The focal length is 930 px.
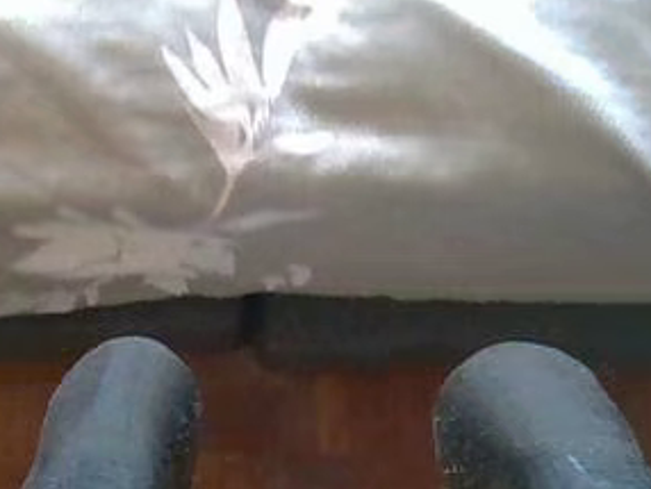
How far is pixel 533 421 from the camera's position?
0.262 feet

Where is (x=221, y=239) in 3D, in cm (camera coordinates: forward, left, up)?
(29.3, 3.3, 0.1)

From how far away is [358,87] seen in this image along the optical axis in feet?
0.812

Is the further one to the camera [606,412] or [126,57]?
[126,57]

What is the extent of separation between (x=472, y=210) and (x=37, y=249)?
138 millimetres

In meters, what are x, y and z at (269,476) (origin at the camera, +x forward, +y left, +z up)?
(0.667, 0.042, -0.172)

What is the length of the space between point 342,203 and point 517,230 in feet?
0.183

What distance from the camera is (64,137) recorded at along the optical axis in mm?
254

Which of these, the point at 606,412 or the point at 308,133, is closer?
the point at 606,412

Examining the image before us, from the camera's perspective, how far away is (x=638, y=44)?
244 millimetres

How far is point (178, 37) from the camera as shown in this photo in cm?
24.7

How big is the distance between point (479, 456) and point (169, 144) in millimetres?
185

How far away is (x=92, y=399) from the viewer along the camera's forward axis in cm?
8.4

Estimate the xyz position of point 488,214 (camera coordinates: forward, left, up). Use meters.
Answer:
(0.277, -0.047, 0.008)

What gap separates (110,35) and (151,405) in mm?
179

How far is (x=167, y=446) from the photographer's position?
0.078 m

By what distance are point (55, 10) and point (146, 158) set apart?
4.5 centimetres

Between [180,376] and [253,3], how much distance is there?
6.79 inches

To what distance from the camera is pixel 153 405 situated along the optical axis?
3.26 inches

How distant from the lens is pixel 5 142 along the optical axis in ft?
0.837
